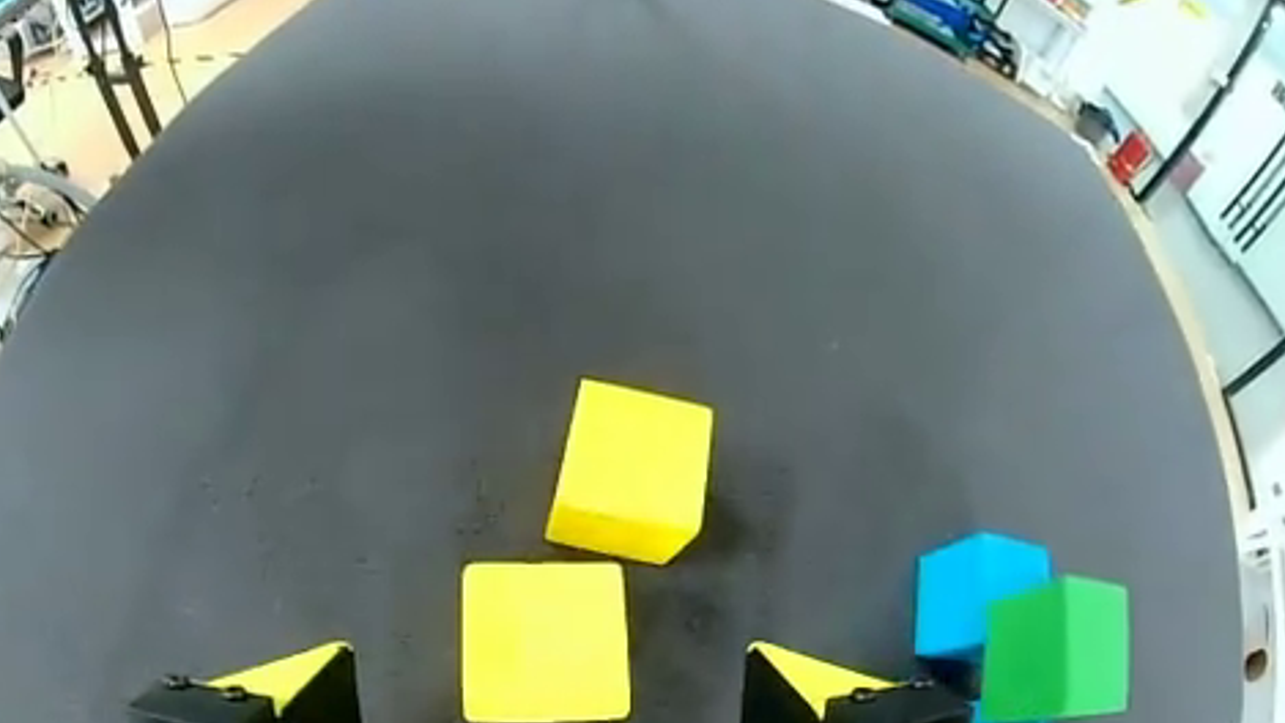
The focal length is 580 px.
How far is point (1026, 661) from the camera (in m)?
0.092
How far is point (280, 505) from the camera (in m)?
0.135
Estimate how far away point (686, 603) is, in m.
0.136
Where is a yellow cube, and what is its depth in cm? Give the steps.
Pixel: (549, 642)
Opposite edges: (461, 643), (628, 643)
Apparent size = 628 − 461 = 167 px
Physical size ≈ 3.0 cm
Distance from the camera = focal length × physical size ÷ apparent size = 580 × 3.0 ÷ 167 = 10.4 cm
